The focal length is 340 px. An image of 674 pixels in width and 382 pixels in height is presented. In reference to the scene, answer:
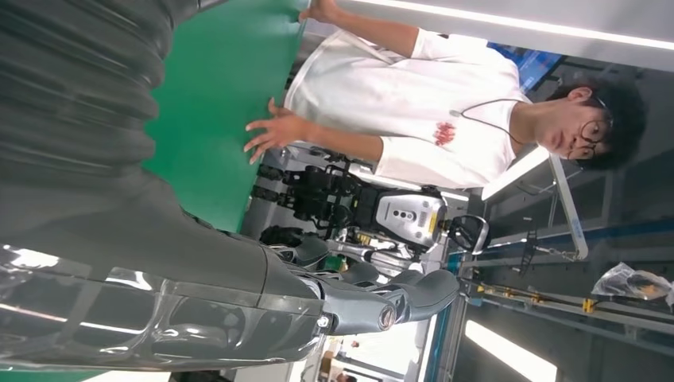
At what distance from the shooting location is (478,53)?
1087 millimetres

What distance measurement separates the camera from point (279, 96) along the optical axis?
1.045 meters

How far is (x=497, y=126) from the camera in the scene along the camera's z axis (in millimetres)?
1047

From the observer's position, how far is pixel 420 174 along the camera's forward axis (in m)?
1.042

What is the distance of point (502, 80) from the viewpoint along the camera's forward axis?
3.516ft

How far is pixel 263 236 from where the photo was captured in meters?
3.017

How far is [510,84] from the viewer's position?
107.2 cm

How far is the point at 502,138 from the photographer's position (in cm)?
104.7
